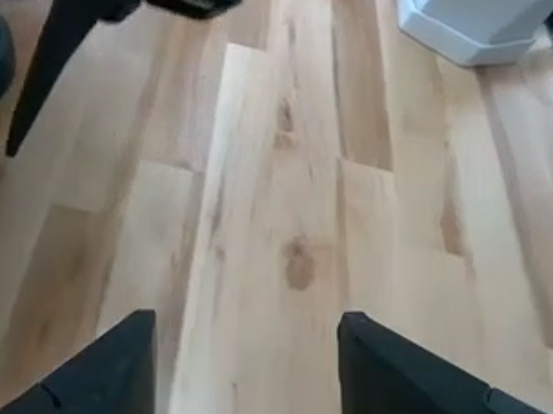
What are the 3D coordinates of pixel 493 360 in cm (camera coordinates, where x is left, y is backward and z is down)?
(-12.7, -36.1, 9.1)

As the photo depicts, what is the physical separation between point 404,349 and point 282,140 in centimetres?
34.2

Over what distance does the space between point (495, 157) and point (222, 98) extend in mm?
218

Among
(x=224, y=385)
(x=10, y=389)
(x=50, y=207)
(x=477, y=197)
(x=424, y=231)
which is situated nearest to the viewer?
(x=10, y=389)

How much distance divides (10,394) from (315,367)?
0.523ft

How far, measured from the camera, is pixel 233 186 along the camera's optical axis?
38.6 cm

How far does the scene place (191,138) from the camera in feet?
1.316

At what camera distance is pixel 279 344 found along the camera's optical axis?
325mm

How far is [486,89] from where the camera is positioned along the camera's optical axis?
1.769ft

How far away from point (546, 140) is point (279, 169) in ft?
0.810

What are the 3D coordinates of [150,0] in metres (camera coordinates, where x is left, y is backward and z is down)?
(0.050, -0.231, -0.081)

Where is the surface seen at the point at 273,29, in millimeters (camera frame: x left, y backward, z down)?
(4, -507, -148)

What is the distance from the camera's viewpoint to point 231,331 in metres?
0.321

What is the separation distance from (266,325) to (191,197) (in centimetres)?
9.6

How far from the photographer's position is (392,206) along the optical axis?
416mm

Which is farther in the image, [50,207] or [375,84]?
[375,84]

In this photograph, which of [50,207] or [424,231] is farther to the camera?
[424,231]

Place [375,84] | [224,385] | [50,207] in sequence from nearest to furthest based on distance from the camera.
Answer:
[224,385] → [50,207] → [375,84]

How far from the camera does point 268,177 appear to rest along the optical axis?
0.399 m

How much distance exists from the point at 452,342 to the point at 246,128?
196 millimetres

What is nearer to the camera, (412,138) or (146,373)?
(146,373)

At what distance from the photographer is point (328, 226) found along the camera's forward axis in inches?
15.27

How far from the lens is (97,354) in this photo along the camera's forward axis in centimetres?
8.0
